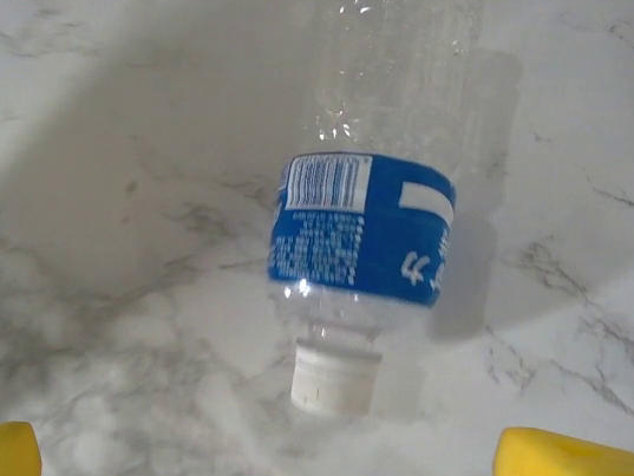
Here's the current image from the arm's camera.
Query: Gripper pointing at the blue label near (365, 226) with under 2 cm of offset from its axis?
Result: No.
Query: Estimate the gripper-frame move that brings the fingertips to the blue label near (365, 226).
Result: 3.0 cm to the right, 2.5 cm up, 6.5 cm forward.
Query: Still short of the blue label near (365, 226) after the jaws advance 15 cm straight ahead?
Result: No.
